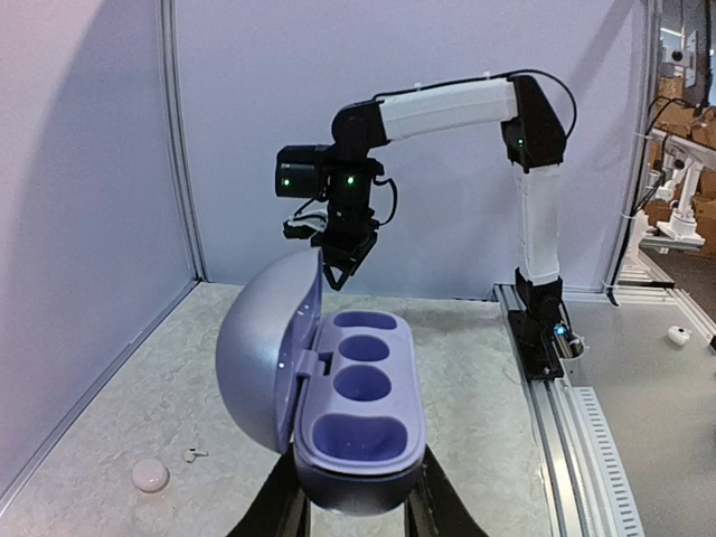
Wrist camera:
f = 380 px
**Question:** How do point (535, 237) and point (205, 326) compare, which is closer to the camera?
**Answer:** point (535, 237)

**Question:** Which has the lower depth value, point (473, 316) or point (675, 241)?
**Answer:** point (473, 316)

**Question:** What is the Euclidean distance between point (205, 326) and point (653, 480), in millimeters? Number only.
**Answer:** 821

